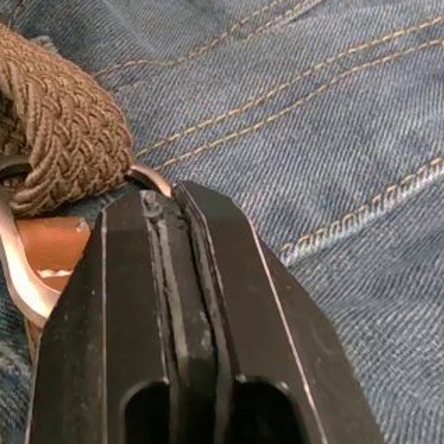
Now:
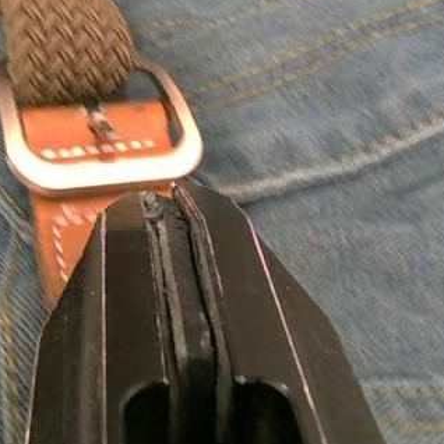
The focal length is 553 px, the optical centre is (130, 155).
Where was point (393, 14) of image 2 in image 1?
[367, 46]
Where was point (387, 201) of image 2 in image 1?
[400, 260]
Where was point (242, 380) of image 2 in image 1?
on the gripper
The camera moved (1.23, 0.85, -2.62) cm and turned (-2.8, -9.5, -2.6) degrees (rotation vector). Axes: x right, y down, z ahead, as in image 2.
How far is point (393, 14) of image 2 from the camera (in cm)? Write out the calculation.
Same point in image 1: (367, 46)
Lens distortion: small
Without the rotation = (367, 46) rotated by (2.8, 9.5, 2.6) degrees = (495, 20)
Disparity in x = 495 - 393 = 102 px
Pixels from centre = 495 - 130 = 365 px
Depth = (focal length × move right - pixels from centre × move ahead) / disparity = (553 × 1.23 - 365 × (-2.62)) / 102 = (680.19 - (-956.3)) / 102 = 1636.49 / 102 = 16.0 cm
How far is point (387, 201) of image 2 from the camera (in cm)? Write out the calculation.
Same point in image 1: (400, 260)
Lens distortion: small
Without the rotation = (400, 260) rotated by (2.8, 9.5, 2.6) degrees = (516, 257)
Disparity in x = 516 - 387 = 129 px
Pixels from centre = 516 - 130 = 386 px
Depth = (focal length × move right - pixels from centre × move ahead) / disparity = (553 × 1.23 - 386 × (-2.62)) / 129 = (680.19 - (-1011.32)) / 129 = 1691.51 / 129 = 13.1 cm
